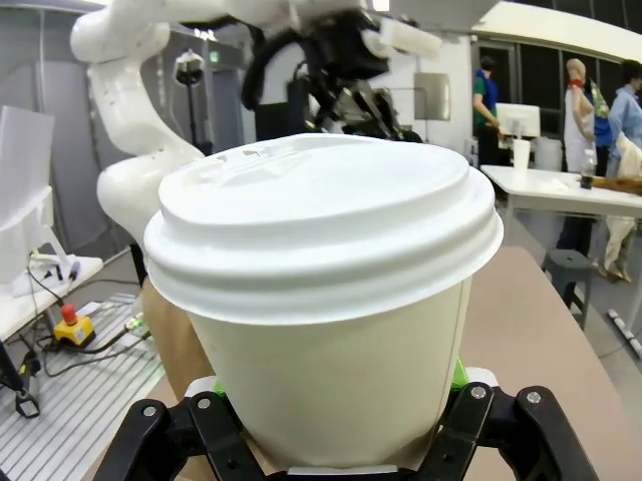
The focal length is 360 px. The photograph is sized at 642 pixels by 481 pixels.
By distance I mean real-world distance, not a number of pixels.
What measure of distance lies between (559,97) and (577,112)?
3.621 metres

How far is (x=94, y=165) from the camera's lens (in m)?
3.087

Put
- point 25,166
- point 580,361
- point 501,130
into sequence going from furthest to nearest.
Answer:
point 501,130 > point 25,166 > point 580,361

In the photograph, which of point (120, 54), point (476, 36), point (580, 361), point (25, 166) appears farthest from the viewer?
point (476, 36)

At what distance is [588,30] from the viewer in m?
4.099

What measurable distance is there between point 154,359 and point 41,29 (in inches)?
130.22

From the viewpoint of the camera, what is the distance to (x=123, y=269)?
294.5 cm

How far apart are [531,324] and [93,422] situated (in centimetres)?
76.1

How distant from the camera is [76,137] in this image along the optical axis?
9.212 ft

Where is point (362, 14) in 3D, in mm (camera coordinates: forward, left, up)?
(310, -41, 234)

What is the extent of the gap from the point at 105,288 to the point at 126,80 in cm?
255.6

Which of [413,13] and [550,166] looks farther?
[413,13]

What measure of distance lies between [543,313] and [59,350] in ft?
3.386

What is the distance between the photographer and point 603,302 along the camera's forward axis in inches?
81.85

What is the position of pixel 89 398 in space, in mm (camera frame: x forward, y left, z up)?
(573, 456, -294)

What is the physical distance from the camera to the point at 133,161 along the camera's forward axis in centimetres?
60.8

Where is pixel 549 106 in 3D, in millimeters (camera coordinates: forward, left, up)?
(4928, -3791, 2374)

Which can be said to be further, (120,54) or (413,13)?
(413,13)

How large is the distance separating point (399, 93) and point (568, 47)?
3.148 metres

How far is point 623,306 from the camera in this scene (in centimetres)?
197.5

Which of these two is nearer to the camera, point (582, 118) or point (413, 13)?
point (582, 118)

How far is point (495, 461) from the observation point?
11.32 inches

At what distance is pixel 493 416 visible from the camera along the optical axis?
8.6cm
